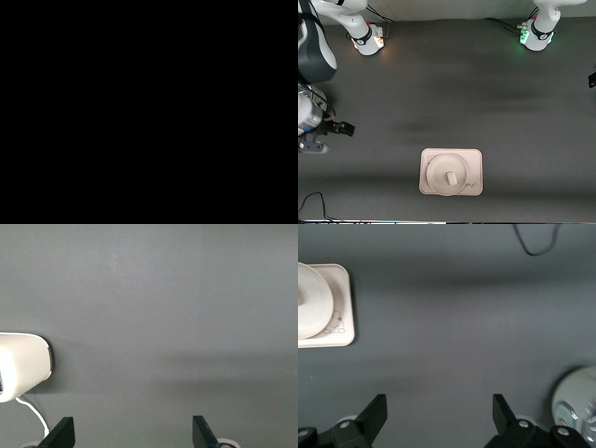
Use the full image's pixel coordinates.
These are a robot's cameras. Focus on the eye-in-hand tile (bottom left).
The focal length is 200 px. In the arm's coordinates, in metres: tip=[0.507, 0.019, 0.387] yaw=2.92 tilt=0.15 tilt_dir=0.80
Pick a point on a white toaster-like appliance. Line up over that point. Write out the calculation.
White toaster-like appliance: at (14, 366)
Going straight down, the gripper lands at: (154, 343)
Gap right in the picture ≈ -0.279 m
Gap up in the picture ≈ -0.016 m
Picture right, in the arm's axes = (cos(yaw), sin(yaw)) = (cos(2.92), sin(2.92)) = (-0.976, 0.220)
Picture up, in the arm's axes = (-sin(yaw), cos(yaw)) = (-0.220, -0.976)
Move = gap right × picture right + gap up × picture up = -0.279 × (-0.976, 0.220) + (-0.016) × (-0.220, -0.976) = (0.276, -0.046) m
Target = tip + move = (0.507, 0.019) + (0.276, -0.046) = (0.783, -0.027) m
Length of the move = √(0.276² + (-0.046)²) = 0.280 m
Lined up before moving (within 0.02 m)? 0.280 ≥ 0.02, so no
